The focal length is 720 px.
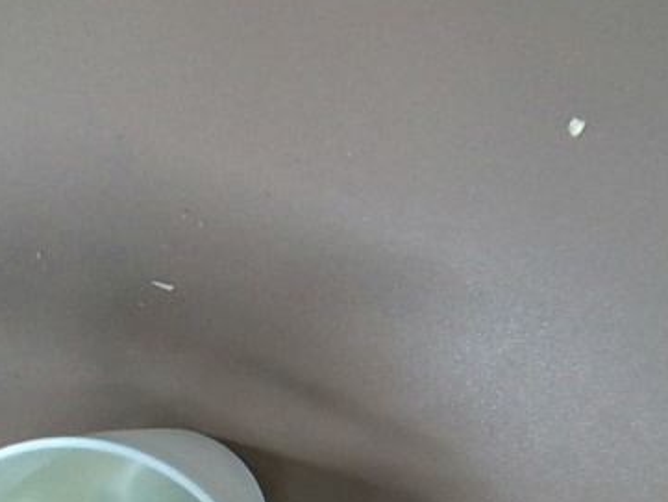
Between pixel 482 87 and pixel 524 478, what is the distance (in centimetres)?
11.2

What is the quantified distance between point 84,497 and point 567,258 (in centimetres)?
15.2

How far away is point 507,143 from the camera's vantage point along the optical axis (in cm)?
21.0

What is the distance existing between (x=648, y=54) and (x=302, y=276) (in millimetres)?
117

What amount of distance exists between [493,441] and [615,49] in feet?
0.383

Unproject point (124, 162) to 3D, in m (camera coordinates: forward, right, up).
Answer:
(0.211, -0.062, 0.026)

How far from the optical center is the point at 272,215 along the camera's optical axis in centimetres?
20.9

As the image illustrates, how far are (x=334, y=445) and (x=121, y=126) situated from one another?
11.2cm

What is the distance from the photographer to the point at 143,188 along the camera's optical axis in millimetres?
210

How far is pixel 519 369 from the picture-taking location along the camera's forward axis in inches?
8.01

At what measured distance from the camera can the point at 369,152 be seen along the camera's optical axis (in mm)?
210

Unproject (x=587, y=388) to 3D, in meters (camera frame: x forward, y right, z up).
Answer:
(0.203, 0.071, -0.039)

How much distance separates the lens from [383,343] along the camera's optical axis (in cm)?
20.5

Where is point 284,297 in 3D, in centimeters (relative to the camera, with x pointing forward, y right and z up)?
(20.6, -1.5, -1.4)

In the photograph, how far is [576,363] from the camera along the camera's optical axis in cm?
20.3

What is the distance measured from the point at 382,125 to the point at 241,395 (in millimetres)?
88

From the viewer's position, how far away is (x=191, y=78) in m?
0.213

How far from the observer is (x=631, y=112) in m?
0.211
